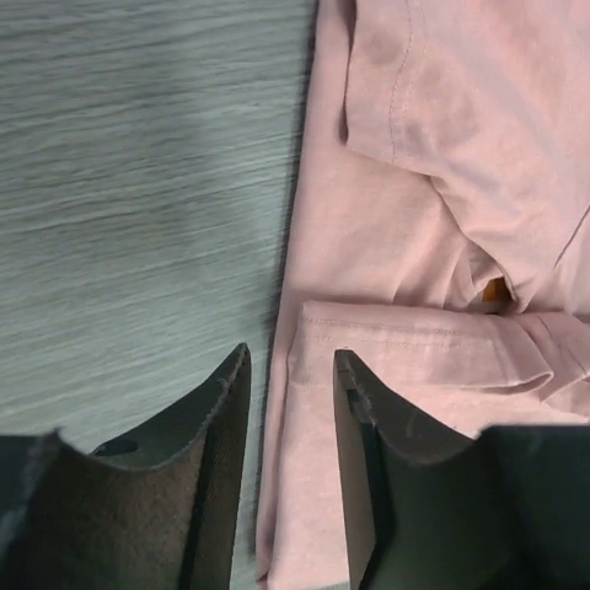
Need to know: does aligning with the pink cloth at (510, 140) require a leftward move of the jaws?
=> no
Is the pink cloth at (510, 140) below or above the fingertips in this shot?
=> above
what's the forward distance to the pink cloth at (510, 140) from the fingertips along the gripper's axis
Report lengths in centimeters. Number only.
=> 9.3
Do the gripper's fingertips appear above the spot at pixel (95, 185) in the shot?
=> no
